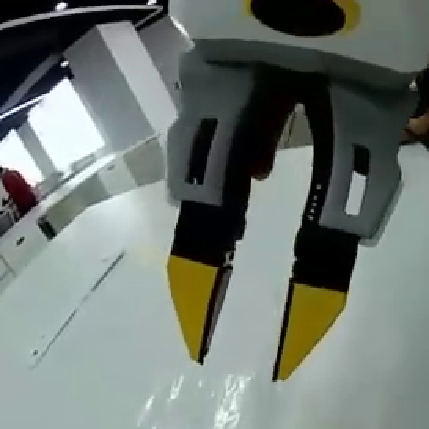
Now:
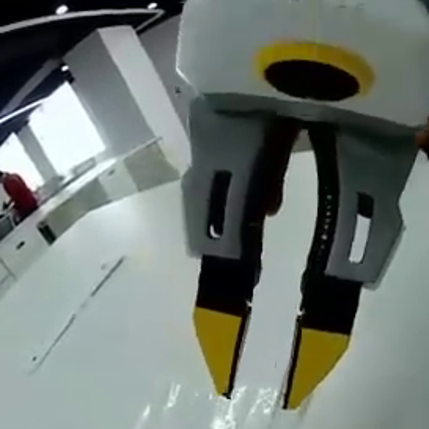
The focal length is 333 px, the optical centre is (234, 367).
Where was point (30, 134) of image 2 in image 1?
[30, 130]
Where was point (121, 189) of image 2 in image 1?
[121, 184]
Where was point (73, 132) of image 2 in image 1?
[72, 128]
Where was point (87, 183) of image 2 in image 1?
[86, 178]
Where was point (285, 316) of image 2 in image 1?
hidden
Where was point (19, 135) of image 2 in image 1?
[19, 132]
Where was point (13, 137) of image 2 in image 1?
[12, 133]
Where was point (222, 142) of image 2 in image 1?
moved
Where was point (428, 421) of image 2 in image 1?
out of view
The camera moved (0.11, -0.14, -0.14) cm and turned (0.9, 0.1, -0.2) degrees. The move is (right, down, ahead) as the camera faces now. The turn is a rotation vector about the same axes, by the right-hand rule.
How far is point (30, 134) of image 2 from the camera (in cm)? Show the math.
Match in image 1: (30, 130)
Lens distortion: too large to triangulate
Depth by eye ≈ 411.1 cm
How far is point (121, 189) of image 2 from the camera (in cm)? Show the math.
Match in image 1: (121, 184)
Lens distortion: too large to triangulate
Depth by eye ≈ 292.7 cm
